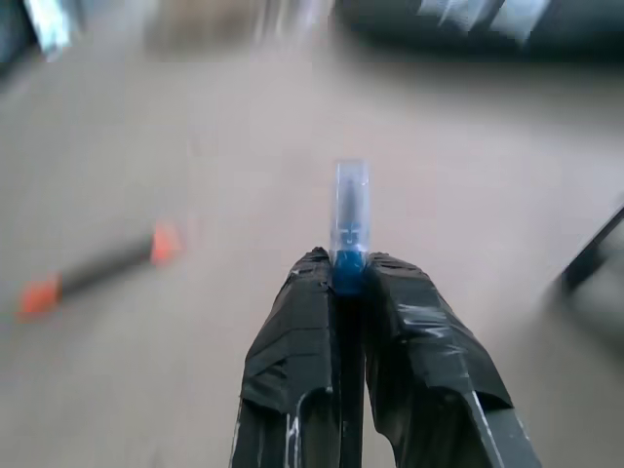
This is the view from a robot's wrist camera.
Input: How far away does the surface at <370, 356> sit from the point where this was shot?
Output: 0.079 m
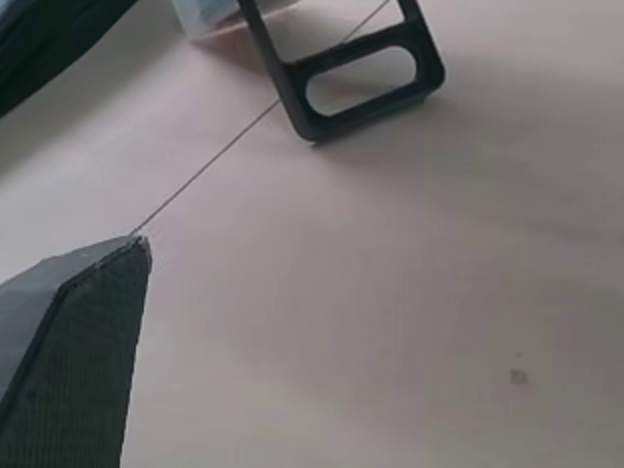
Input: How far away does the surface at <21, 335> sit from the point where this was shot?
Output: 0.070 m
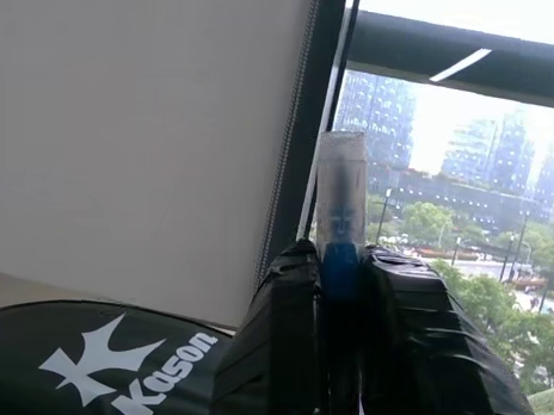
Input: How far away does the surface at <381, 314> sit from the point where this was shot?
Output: 0.071 m
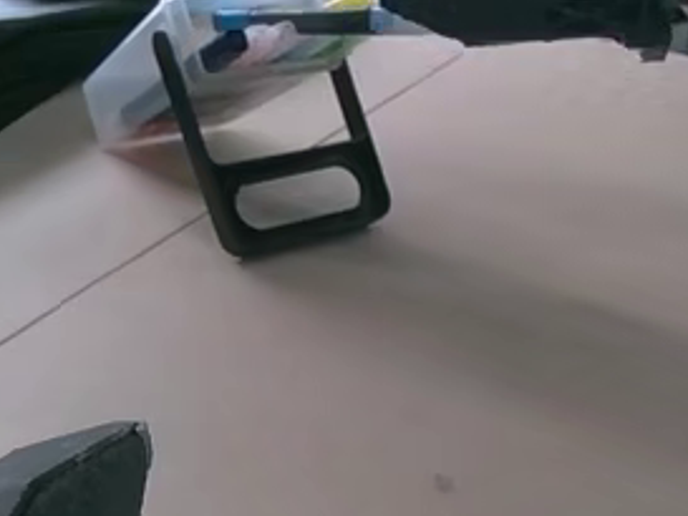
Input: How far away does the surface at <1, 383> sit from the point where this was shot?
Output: 0.308 m
